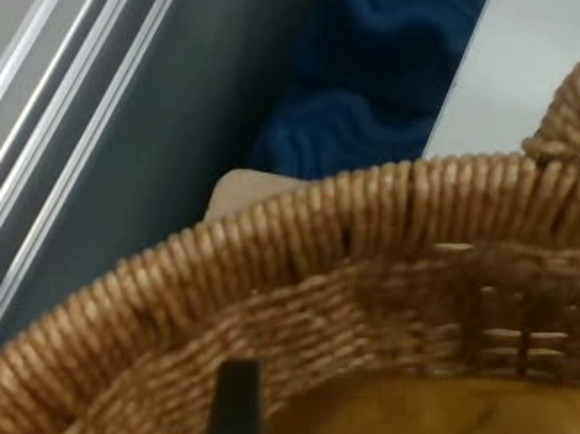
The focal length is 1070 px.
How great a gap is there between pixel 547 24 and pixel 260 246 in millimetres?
151

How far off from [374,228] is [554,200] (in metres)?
0.03

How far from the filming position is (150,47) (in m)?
0.43

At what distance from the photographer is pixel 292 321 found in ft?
0.71

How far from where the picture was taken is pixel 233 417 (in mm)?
147

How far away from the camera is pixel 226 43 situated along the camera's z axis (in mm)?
637

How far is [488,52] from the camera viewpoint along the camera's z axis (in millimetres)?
308

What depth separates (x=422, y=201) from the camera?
0.634 feet

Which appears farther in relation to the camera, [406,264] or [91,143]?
[91,143]

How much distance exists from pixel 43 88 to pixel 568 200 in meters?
0.23

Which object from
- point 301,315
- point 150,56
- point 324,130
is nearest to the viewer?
point 301,315

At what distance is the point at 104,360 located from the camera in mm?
199

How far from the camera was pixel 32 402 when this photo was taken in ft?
0.64

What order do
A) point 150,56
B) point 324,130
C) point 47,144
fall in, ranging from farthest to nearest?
point 324,130
point 150,56
point 47,144

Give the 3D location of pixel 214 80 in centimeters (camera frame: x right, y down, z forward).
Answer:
(-4.5, -8.1, 63.6)

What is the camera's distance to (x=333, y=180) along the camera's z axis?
194 mm

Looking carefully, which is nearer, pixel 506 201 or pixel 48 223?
pixel 506 201

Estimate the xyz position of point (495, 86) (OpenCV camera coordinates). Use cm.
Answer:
(5.8, -3.7, 30.3)

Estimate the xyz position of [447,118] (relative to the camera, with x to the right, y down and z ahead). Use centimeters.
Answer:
(4.4, -2.8, 30.2)

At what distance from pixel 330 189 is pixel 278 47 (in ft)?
1.72

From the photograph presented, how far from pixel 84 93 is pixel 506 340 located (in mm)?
213
